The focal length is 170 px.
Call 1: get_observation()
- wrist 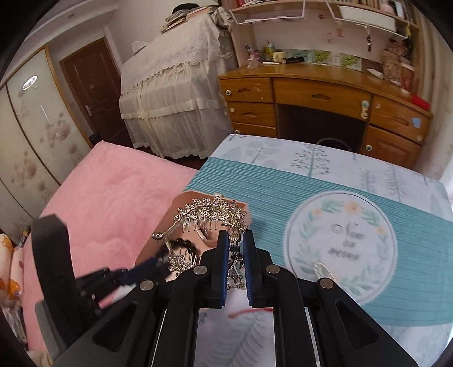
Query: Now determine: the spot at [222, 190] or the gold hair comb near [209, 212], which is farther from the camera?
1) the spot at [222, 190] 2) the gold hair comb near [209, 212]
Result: 1)
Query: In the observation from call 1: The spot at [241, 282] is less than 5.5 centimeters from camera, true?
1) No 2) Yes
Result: 1)
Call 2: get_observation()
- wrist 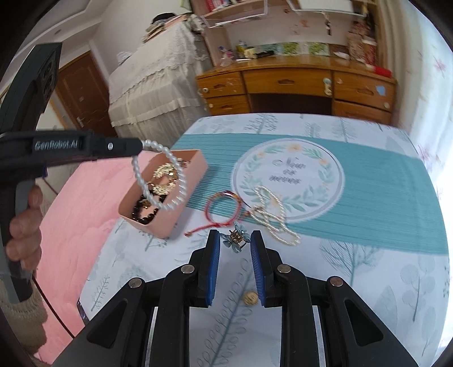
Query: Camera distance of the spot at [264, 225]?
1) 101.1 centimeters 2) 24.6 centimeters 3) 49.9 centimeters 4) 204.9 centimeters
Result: 2)
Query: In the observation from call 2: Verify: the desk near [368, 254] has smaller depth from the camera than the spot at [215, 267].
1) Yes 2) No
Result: 2)
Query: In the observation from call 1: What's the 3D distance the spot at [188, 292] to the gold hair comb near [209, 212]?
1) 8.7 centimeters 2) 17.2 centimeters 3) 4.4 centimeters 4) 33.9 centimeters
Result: 1)
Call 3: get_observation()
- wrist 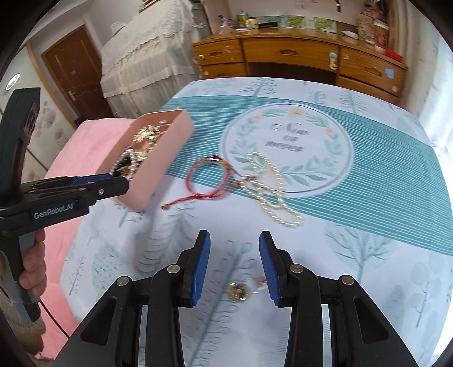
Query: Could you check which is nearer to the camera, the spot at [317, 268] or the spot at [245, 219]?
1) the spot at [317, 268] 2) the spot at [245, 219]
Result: 1)
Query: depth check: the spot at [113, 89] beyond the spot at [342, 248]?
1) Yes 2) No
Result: 1)
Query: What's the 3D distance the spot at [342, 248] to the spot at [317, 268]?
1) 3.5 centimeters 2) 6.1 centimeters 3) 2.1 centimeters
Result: 1)
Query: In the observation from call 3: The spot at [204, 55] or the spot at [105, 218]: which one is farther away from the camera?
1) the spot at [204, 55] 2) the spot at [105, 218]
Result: 1)
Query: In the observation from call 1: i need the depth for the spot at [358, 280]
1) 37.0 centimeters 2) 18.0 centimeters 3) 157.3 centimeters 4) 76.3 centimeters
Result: 2)
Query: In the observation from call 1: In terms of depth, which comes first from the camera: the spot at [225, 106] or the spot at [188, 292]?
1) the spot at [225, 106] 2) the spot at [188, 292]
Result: 2)
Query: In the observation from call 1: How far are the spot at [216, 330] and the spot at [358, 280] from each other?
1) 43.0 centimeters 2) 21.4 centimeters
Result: 2)
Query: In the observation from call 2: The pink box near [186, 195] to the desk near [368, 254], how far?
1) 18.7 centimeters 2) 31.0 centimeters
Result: 2)
